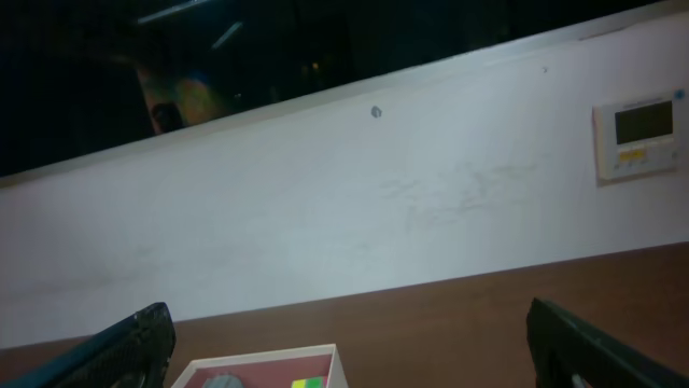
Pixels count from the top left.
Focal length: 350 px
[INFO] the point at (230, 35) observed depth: 64.9 cm
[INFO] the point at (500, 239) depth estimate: 63.6 cm
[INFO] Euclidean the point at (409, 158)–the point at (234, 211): 35.2 cm
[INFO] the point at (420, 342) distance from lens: 51.0 cm
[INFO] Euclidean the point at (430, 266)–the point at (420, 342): 18.3 cm
